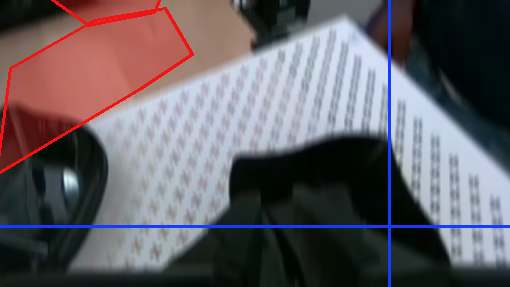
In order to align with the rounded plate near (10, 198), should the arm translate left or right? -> left
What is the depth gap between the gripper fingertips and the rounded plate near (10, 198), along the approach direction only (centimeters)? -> 4.1 centimetres
